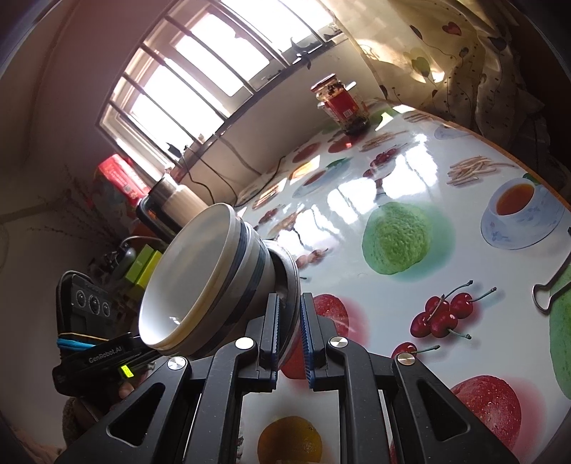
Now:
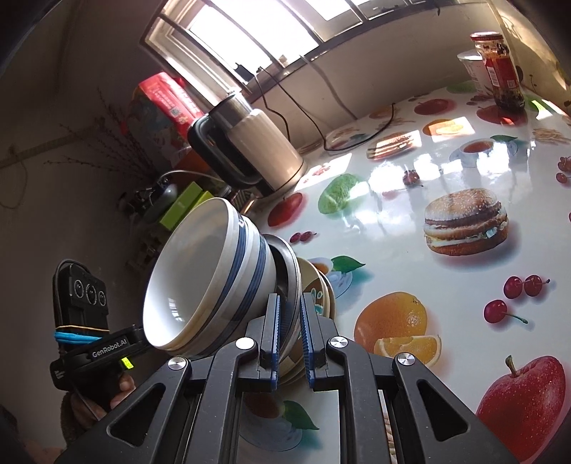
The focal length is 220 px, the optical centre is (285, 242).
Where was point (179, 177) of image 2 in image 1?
[135, 242]
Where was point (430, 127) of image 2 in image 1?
[294, 172]
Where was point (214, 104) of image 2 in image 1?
[156, 179]
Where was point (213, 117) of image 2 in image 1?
[152, 195]
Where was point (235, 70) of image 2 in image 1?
[168, 149]
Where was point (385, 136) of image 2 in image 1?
[268, 187]
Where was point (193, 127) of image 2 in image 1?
[139, 204]
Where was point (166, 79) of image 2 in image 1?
[118, 160]
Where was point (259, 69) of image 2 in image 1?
[185, 147]
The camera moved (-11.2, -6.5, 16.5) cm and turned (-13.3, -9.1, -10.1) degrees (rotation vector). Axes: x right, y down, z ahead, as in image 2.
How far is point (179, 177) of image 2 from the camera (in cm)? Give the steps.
In image 1: (135, 242)
Lens distortion: too large to triangulate
Estimated depth ~ 58.3 cm
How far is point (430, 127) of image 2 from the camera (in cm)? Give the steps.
In image 1: (294, 172)
Lens distortion: too large to triangulate
Estimated depth ~ 27.5 cm
